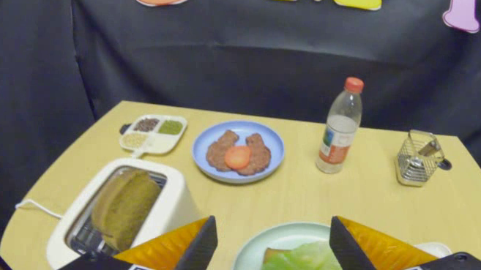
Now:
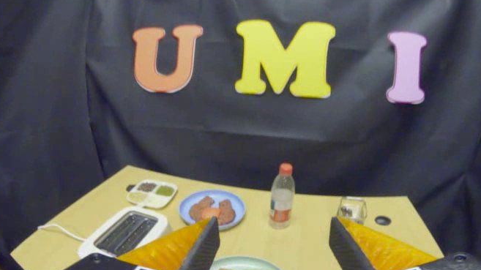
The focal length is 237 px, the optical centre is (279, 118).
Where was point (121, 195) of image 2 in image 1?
[113, 140]
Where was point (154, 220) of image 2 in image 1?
[156, 174]
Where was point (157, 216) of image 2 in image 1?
[159, 169]
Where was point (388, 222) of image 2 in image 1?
[449, 167]
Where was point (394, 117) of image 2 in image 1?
[447, 44]
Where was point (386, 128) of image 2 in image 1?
[437, 56]
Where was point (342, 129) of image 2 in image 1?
[391, 51]
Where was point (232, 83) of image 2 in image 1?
out of view
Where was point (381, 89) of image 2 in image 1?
[437, 11]
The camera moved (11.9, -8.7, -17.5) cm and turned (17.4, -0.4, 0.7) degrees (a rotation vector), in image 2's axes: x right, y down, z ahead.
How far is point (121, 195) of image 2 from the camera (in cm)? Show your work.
Match in image 1: (113, 140)
Lens distortion: too large to triangulate
Estimated depth ≈ 65.9 cm
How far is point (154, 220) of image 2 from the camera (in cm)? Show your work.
Match in image 1: (156, 174)
Lens distortion: too large to triangulate
Estimated depth ≈ 38.4 cm
